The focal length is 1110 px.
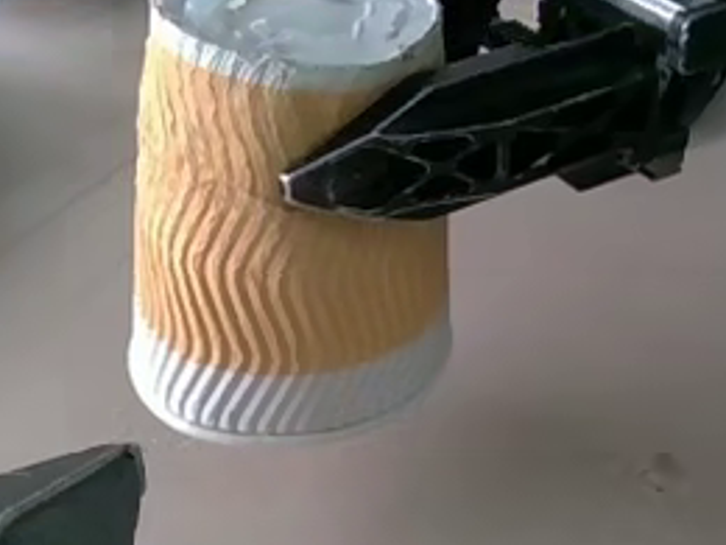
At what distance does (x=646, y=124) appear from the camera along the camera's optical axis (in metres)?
0.229

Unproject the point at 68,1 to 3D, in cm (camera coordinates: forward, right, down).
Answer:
(50.3, -12.7, -11.6)

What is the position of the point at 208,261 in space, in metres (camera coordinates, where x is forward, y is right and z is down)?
(0.220, -0.030, -0.002)

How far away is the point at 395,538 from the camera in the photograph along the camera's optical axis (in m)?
0.256

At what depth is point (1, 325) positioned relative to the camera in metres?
0.325

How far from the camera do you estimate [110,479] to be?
0.095 metres

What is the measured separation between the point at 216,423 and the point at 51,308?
4.66 inches

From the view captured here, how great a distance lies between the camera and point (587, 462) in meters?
0.273

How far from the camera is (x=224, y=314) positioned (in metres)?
0.222

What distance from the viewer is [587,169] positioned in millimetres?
237

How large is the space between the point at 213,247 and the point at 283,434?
0.140 ft

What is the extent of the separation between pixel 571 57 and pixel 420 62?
0.029 meters

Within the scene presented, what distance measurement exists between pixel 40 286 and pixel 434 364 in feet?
0.484

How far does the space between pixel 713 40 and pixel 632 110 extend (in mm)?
20

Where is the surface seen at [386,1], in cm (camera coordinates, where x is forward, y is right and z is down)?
(22.2, 0.5, -5.2)

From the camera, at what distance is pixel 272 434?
9.10 inches

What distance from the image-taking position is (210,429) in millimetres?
232
